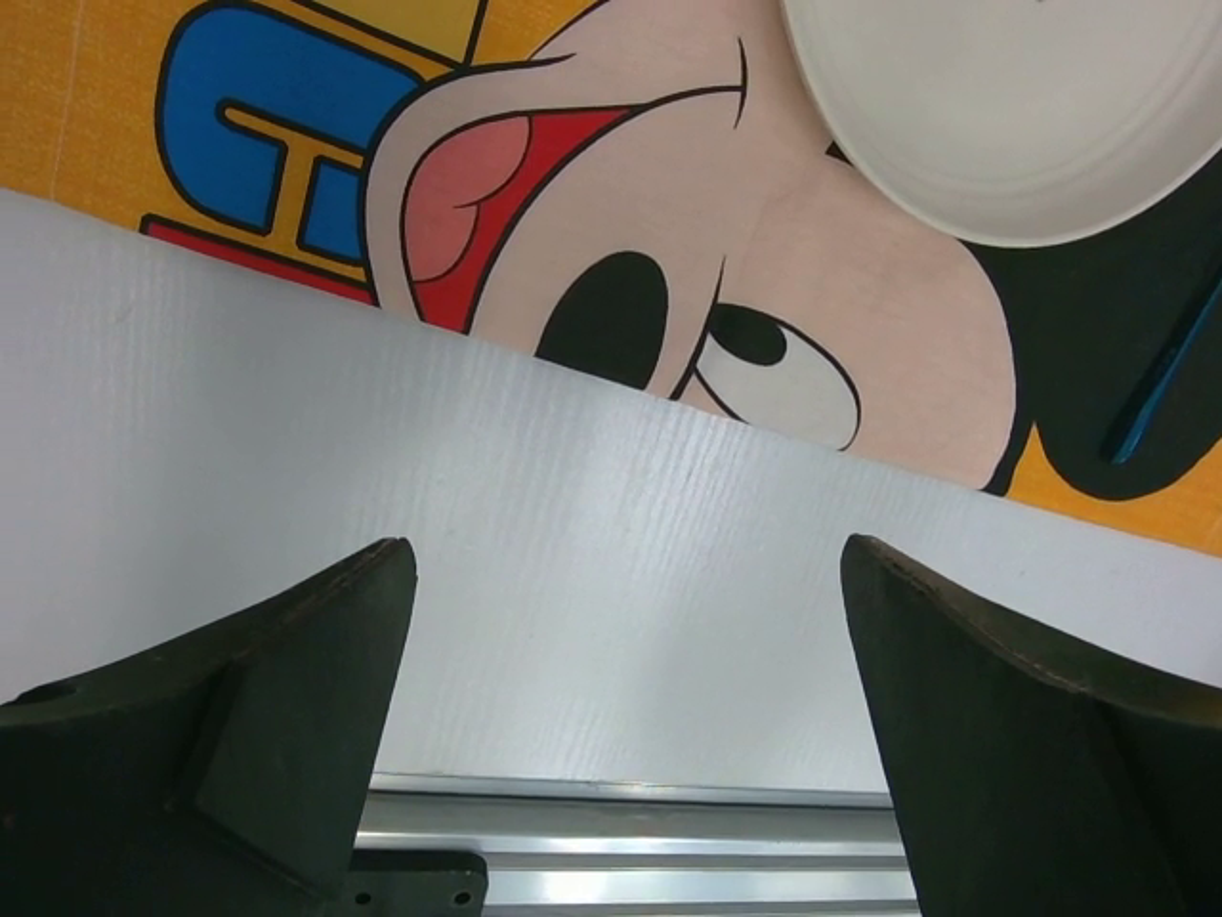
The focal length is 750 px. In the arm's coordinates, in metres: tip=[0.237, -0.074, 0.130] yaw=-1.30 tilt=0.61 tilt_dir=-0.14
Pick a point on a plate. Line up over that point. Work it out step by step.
Plate: pixel (1012, 115)
Where the gripper would land: (538, 416)
Offset right in the image ≈ 0.166 m
Offset up in the image ≈ 0.097 m
Image right, in the arm's axes = (cos(yaw), sin(yaw)) = (cos(-1.30), sin(-1.30)) = (0.267, -0.964)
Image up, in the arm's axes = (-sin(yaw), cos(yaw)) = (0.964, 0.267)
Move = offset right × image right + offset up × image up = 0.166 × (0.267, -0.964) + 0.097 × (0.964, 0.267) = (0.138, -0.134) m
Goal = tip + move = (0.237, -0.074) + (0.138, -0.134) = (0.375, -0.208) m
Distance to move = √(0.138² + (-0.134)²) = 0.192 m
Lined up before the move (within 0.02 m)? 0.192 ≥ 0.02, so no
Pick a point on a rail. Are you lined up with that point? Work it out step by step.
Rail: pixel (631, 841)
Where the gripper would land: (538, 416)
Offset right in the image ≈ 0.034 m
Offset up in the image ≈ -0.202 m
Image right, in the arm's axes = (cos(yaw), sin(yaw)) = (cos(-1.30), sin(-1.30)) = (0.267, -0.964)
Image up, in the arm's axes = (-sin(yaw), cos(yaw)) = (0.964, 0.267)
Move = offset right × image right + offset up × image up = 0.034 × (0.267, -0.964) + (-0.202) × (0.964, 0.267) = (-0.186, -0.087) m
Goal = tip + move = (0.237, -0.074) + (-0.186, -0.087) = (0.051, -0.161) m
Distance to move = √((-0.186)² + (-0.087)²) = 0.205 m
Lined up (within 0.02 m)? 0.205 ≥ 0.02, so no
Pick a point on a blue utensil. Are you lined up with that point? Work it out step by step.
Blue utensil: pixel (1169, 373)
Where the gripper would land: (538, 416)
Offset right in the image ≈ 0.268 m
Offset up in the image ≈ 0.000 m
Image right, in the arm's axes = (cos(yaw), sin(yaw)) = (cos(-1.30), sin(-1.30)) = (0.267, -0.964)
Image up, in the arm's axes = (-sin(yaw), cos(yaw)) = (0.964, 0.267)
Move = offset right × image right + offset up × image up = 0.268 × (0.267, -0.964) + 0.000 × (0.964, 0.267) = (0.072, -0.258) m
Goal = tip + move = (0.237, -0.074) + (0.072, -0.258) = (0.309, -0.332) m
Distance to move = √(0.072² + (-0.258)²) = 0.268 m
Lined up (within 0.02 m)? 0.268 ≥ 0.02, so no
